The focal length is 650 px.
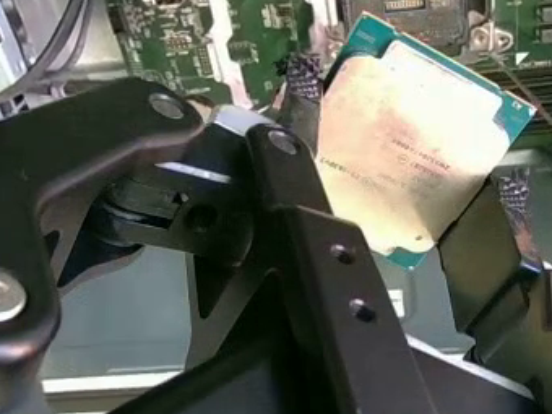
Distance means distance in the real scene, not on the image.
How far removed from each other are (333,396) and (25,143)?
50mm

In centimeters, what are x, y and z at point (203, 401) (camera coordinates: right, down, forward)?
(-0.7, 2.0, 6.7)

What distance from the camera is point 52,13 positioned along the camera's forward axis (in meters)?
0.340

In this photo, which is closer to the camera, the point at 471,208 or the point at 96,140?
the point at 96,140

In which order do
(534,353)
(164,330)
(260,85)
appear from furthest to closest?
(260,85)
(164,330)
(534,353)

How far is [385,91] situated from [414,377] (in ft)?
0.255

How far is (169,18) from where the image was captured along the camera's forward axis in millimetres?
319

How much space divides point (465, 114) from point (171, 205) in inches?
2.70

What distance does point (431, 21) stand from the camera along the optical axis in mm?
300

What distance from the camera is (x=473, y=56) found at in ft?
1.012

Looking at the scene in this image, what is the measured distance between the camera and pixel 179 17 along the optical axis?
0.318 m

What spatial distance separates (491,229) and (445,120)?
2.6 cm

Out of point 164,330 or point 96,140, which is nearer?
point 96,140

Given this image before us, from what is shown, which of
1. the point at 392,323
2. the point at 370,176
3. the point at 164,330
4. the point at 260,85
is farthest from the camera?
the point at 260,85

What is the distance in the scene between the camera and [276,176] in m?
0.101

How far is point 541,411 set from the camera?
0.285 feet

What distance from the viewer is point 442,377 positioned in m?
0.083

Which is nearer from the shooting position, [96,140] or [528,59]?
[96,140]

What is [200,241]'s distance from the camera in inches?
4.29

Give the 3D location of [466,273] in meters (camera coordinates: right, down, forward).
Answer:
(0.042, 0.015, 0.140)

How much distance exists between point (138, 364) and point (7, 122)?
0.179 metres

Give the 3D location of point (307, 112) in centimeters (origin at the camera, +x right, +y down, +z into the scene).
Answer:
(0.7, -1.9, 12.9)
